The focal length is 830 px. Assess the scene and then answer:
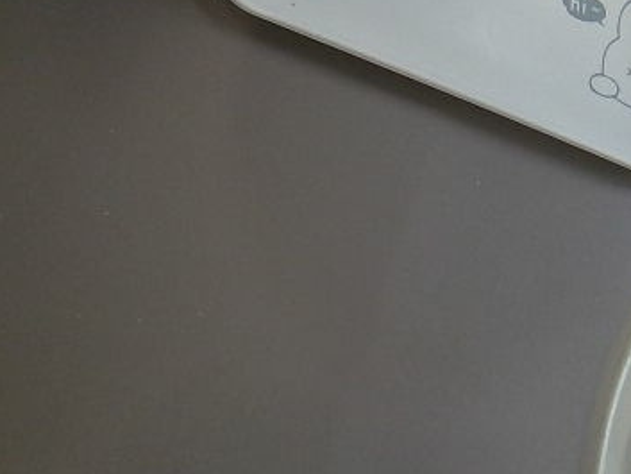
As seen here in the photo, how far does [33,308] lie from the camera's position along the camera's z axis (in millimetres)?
360

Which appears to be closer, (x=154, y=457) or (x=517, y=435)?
(x=154, y=457)

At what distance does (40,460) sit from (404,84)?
0.24m

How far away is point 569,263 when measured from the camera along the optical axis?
0.43 m

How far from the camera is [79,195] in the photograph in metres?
0.37

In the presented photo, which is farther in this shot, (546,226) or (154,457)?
(546,226)

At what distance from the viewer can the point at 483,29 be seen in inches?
16.80

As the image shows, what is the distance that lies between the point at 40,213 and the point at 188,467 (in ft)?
0.42

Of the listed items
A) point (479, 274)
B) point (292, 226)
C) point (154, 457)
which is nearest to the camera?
point (154, 457)

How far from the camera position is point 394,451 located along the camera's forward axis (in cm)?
40.1

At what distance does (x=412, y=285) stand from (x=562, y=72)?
143 millimetres

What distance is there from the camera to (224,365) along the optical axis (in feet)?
1.25

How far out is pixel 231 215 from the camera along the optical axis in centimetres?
38.5

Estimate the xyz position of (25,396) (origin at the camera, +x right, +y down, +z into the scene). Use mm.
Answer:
(-121, 67, 357)

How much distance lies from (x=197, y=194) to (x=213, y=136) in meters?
0.03

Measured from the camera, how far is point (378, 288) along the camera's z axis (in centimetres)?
40.4

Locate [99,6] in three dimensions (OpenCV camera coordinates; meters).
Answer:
(-0.095, -0.102, 0.375)

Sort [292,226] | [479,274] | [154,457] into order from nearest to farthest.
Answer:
[154,457]
[292,226]
[479,274]

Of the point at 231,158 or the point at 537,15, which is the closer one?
the point at 231,158

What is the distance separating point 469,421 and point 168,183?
0.19m

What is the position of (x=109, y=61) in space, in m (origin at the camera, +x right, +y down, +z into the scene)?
(-0.091, -0.078, 0.374)

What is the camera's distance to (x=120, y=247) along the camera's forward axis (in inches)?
14.60

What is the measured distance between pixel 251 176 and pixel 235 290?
5.4cm
